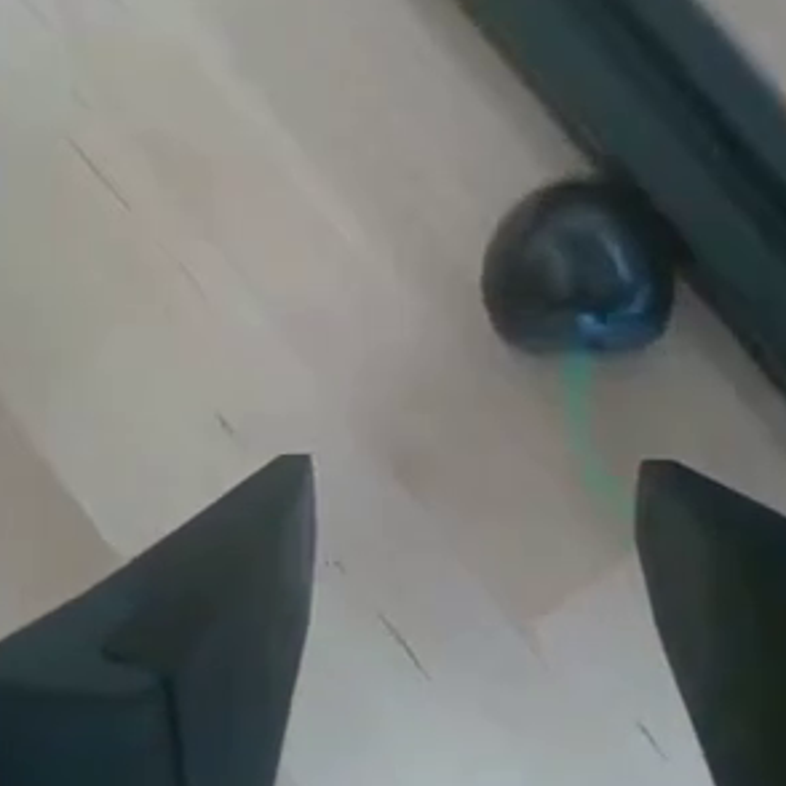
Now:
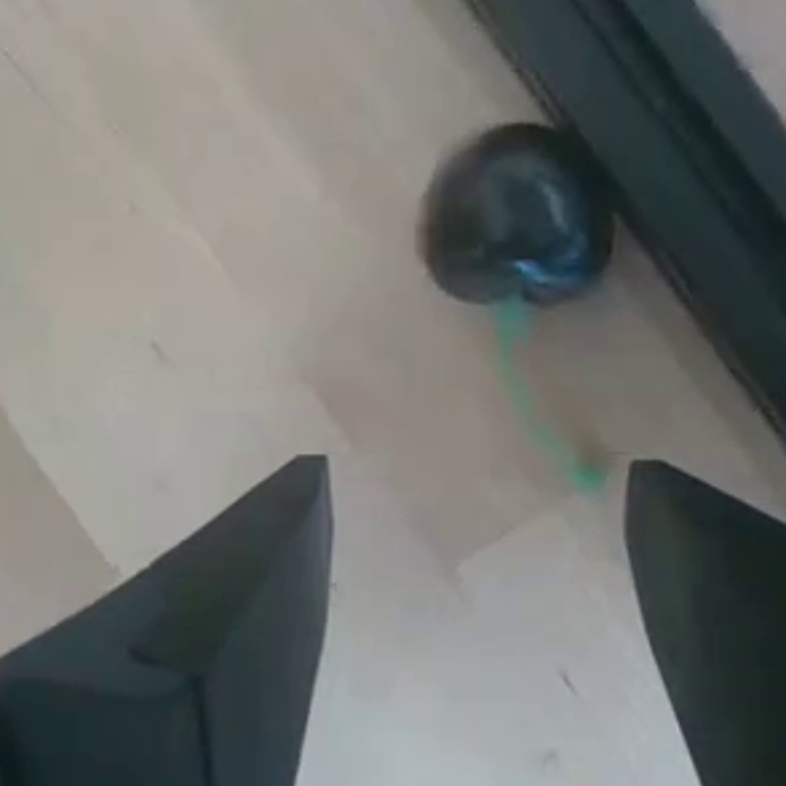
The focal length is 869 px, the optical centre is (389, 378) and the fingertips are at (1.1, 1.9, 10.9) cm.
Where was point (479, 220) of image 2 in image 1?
[541, 272]
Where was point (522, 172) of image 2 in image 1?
[581, 224]
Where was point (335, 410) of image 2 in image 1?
[402, 474]
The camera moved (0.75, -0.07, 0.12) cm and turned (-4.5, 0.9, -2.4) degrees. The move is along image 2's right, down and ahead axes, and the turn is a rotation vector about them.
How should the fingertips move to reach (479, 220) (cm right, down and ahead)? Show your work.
Match in image 1: (541, 272)
Lens distortion: small
Without the rotation = (541, 272) rotated by (4.5, -0.9, 2.4) degrees = (535, 209)
Parallax in x = 535 - 479 = 56 px
Pixels from centre = 535 - 389 = 146 px
Depth = (focal length · move right - pixels from centre · move ahead) / parallax = (869 · 0.75 - 146 · 0.12) / 56 = (651.75 - 17.52) / 56 = 634.23 / 56 = 11.3 cm
Right of the camera = (x - centre x) · depth / focal length = (479 - 389) · 11.3 / 869 = 1.2 cm
Down from the camera = (y - centre y) · depth / focal length = (220 - 378) · 11.3 / 869 = -2.1 cm
From the fingertips = (right, down, depth) - fingertips = (1.2, -2.1, 11.3) - (1.1, 1.9, 10.9) = (0.1, -4.0, 0.4) cm
Between the fingers? no
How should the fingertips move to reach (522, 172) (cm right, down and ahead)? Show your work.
Match in image 1: (581, 224)
Lens distortion: small
Without the rotation = (581, 224) rotated by (4.5, -0.9, 2.4) degrees = (578, 161)
Parallax in x = 578 - 522 = 56 px
Pixels from centre = 578 - 389 = 189 px
Depth = (focal length · move right - pixels from centre · move ahead) / parallax = (869 · 0.75 - 189 · 0.12) / 56 = (651.75 - 22.68) / 56 = 629.07 / 56 = 11.2 cm
Right of the camera = (x - centre x) · depth / focal length = (522 - 389) · 11.2 / 869 = 1.7 cm
Down from the camera = (y - centre y) · depth / focal length = (172 - 378) · 11.2 / 869 = -2.7 cm
From the fingertips = (right, down, depth) - fingertips = (1.7, -2.7, 11.2) - (1.1, 1.9, 10.9) = (0.6, -4.6, 0.3) cm
Between the fingers? no
